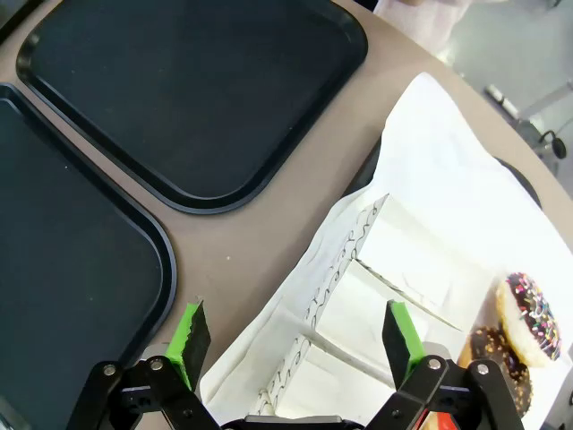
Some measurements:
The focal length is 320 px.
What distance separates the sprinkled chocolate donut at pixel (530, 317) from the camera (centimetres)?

20.3 centimetres.

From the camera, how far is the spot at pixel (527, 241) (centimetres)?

25.8 centimetres.

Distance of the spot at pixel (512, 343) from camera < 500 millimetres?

Yes.

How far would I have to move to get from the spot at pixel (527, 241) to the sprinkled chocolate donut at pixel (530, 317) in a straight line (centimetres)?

8.9 centimetres.

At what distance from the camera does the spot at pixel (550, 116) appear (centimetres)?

116.6 centimetres.

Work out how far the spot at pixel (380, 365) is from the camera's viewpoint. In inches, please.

7.6 inches.

